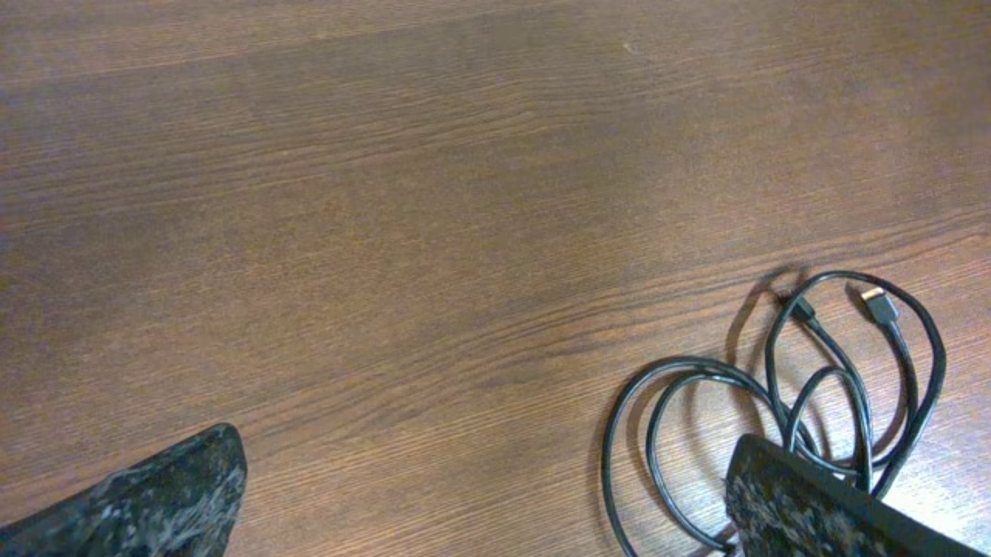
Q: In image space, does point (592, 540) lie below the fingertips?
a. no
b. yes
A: b
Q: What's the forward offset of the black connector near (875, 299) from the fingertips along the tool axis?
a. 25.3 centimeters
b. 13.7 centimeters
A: a
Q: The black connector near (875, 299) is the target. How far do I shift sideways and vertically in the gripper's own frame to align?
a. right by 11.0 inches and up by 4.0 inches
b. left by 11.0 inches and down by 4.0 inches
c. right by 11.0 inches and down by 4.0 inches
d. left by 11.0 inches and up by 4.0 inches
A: c
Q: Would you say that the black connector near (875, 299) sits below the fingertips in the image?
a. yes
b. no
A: b
